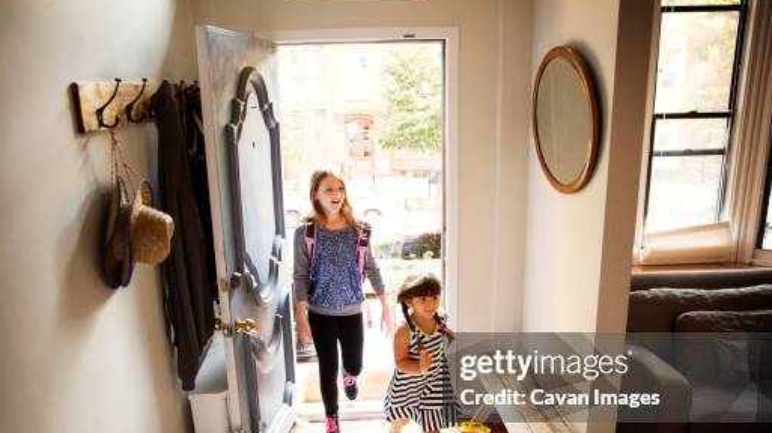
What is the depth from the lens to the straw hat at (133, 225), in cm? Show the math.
Opposite edges: (142, 183), (128, 285)
Actual size parallel to the image plane: about 28.4 cm
Size in the image = sqrt((142 - 128)^2 + (285 - 183)^2) = 103 px
Focal length: about 590 px
Distance from the camera = focal length * actual size / size in the image = 590 * 28.4 / 103 = 162.7 cm
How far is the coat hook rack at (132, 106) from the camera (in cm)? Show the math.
Opposite edges: (69, 97), (197, 87)
Actual size parallel to the image plane: about 35.3 cm
Size in the image = sqrt((197 - 69)^2 + (97 - 87)^2) = 128 px
Distance from the camera = focal length * actual size / size in the image = 590 * 35.3 / 128 = 162.7 cm
